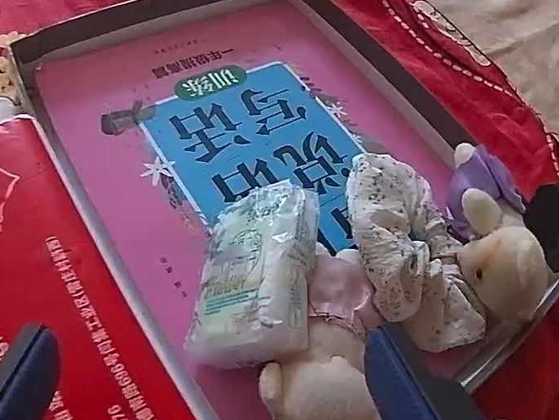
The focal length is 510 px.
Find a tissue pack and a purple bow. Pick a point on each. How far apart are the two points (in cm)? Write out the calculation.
Tissue pack: pixel (258, 280), depth ≈ 20.1 cm
Purple bow: pixel (500, 256), depth ≈ 21.3 cm
Gap in the image plane ≈ 11.9 cm
Depth gap = 21.3 - 20.1 = 1.2 cm
Distance = √(gap in the image plane² + depth gap²) = √(11.9² + 1.2²) = 12.0 cm
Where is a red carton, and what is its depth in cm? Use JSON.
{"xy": [91, 348], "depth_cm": 14.7}
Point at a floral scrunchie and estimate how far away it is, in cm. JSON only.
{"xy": [393, 247], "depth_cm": 21.6}
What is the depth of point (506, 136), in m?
0.325
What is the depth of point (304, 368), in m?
0.191
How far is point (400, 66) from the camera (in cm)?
31.5
